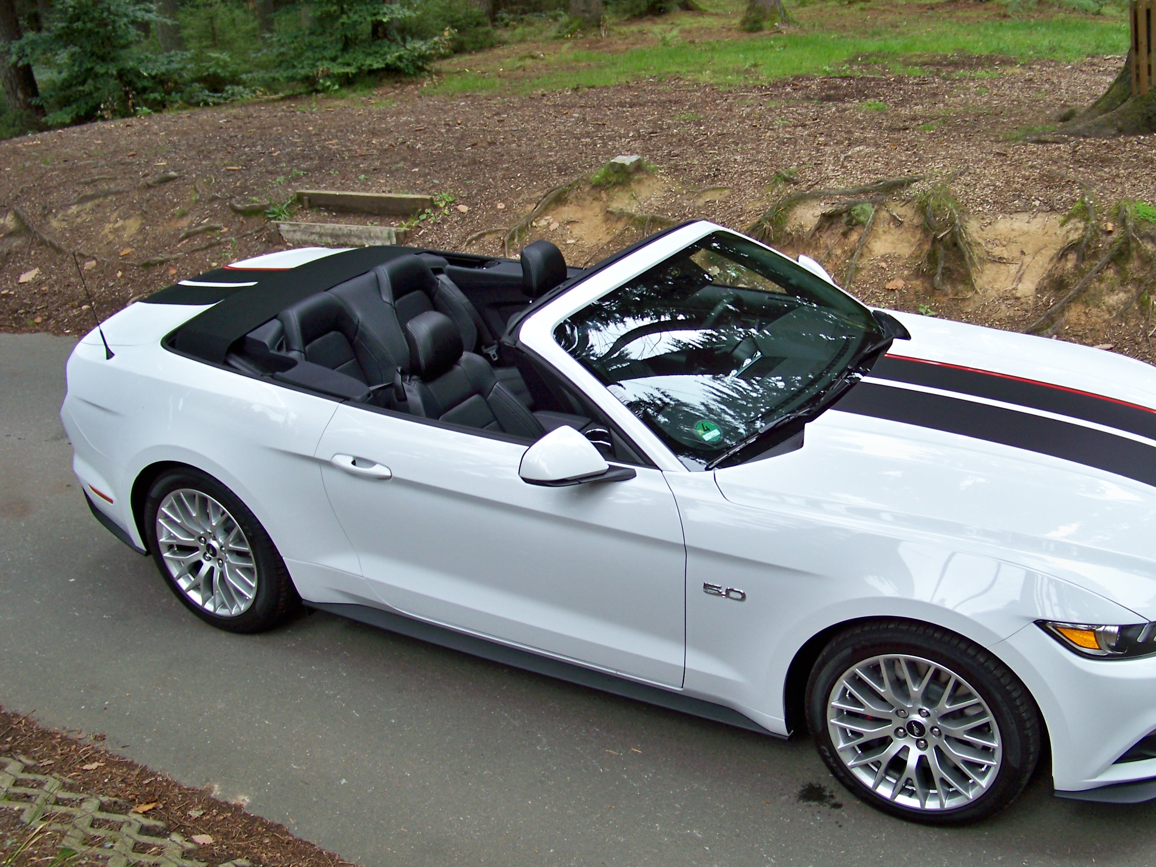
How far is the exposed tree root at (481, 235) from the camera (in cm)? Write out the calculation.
Edge pixels: (460, 247), (508, 229)
Actual size ≈ 33.5 cm
Size in pixels = √((508 - 460)² + (247 - 229)²) = 51 px
Focal length ≈ 1330 px
Distance from the camera = focal length × actual size / size in pixels = 1330 × 33.5 / 51 = 873.6 cm
